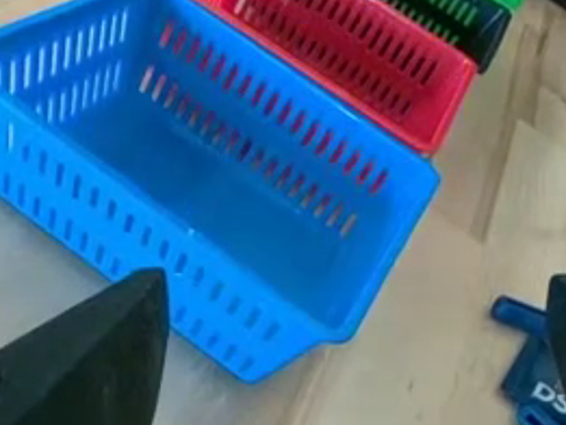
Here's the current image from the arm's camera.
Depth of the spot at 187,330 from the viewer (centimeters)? 23 cm, roughly.
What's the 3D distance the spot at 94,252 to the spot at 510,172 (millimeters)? Straight line: 210 mm.
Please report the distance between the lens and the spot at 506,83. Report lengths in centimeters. Its depth is about 42 cm.
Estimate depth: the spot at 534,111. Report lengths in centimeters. Roughly 40 cm from the viewpoint.
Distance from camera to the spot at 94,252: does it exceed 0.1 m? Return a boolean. true
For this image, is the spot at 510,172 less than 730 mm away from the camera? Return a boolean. true
